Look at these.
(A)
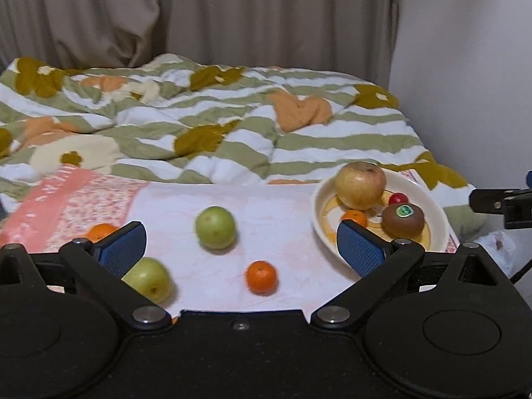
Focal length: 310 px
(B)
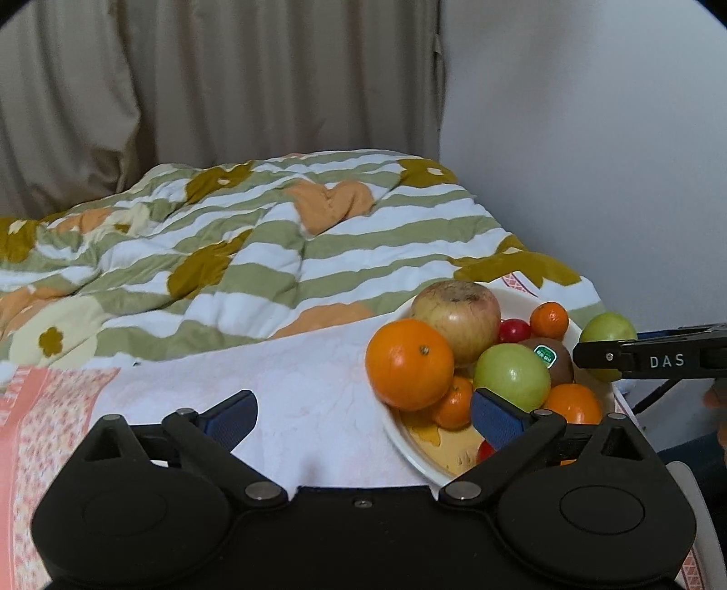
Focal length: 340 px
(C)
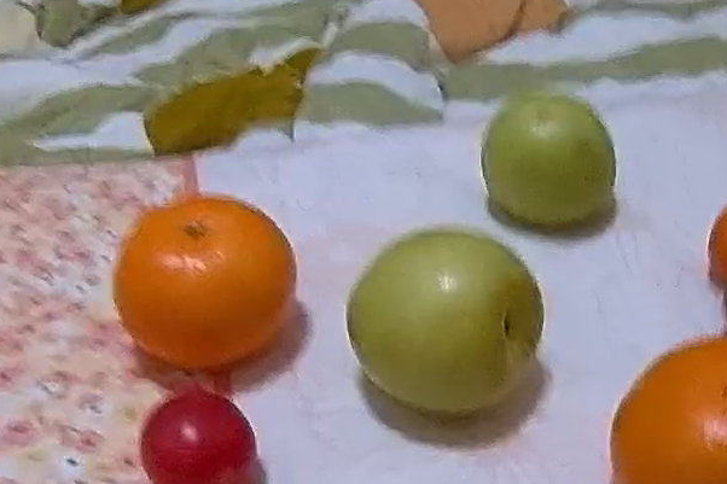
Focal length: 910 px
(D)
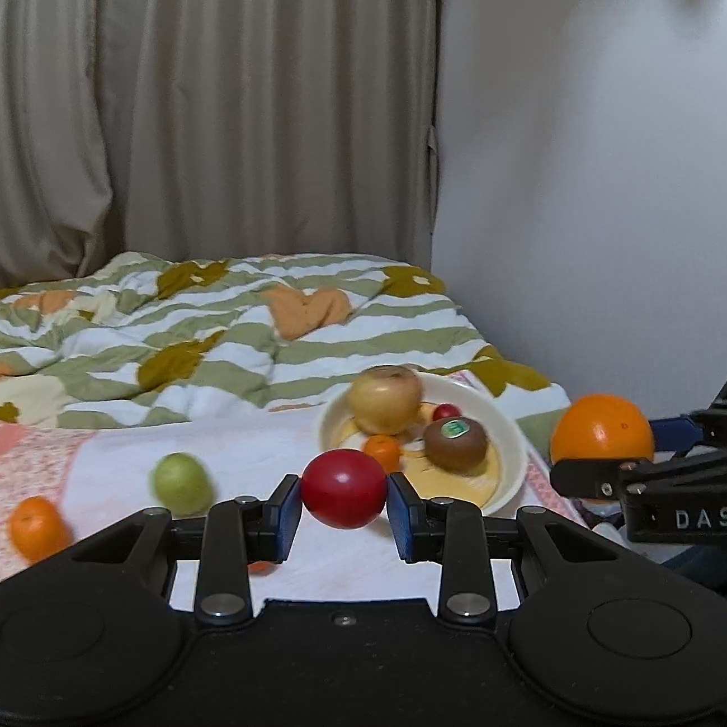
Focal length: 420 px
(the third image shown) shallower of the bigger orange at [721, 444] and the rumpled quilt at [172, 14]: The bigger orange.
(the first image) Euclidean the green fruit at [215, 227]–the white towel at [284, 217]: 11.0 centimeters.
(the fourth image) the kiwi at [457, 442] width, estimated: 5.9 centimeters.
